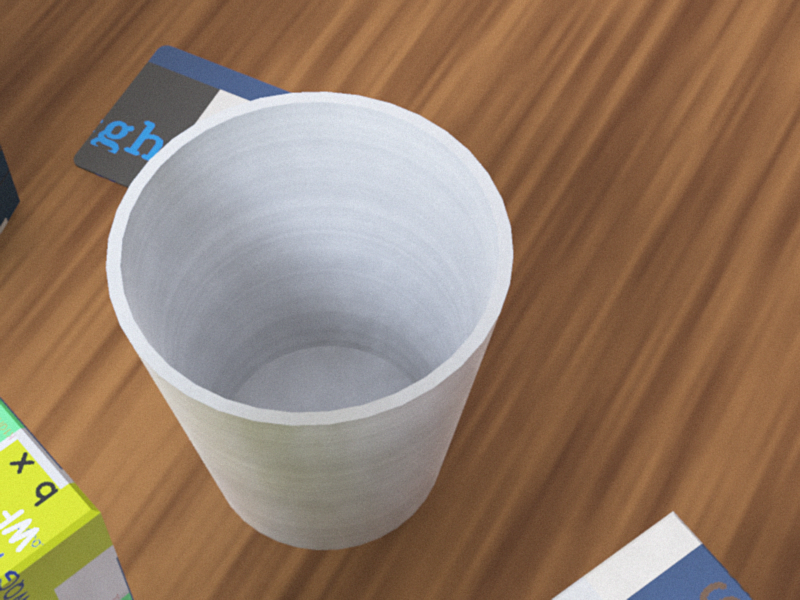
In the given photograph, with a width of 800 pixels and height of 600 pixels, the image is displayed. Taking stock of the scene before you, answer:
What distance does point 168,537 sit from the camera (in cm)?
40.0

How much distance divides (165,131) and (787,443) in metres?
0.206

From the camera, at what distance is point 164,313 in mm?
367

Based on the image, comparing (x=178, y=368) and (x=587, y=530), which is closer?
(x=178, y=368)

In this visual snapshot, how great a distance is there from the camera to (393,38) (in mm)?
495

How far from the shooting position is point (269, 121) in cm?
36.3

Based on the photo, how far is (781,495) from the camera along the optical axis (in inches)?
15.99

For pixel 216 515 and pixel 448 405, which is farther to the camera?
pixel 216 515

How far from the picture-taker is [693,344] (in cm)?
43.2

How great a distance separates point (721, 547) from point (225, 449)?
138 millimetres

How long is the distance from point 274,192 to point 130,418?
0.082 metres

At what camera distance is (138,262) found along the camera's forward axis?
1.146 feet

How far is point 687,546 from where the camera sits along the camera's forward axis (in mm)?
335

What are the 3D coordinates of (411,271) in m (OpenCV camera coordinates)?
(0.003, -0.007, 0.392)

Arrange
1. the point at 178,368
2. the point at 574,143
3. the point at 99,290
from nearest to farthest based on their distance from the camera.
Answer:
the point at 178,368, the point at 99,290, the point at 574,143

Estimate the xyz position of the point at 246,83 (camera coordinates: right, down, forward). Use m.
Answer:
(-0.048, -0.068, 0.483)

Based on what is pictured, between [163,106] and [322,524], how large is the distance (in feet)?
0.532

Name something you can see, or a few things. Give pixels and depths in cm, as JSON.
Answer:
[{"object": "cup", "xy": [313, 304], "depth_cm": 41.4}]
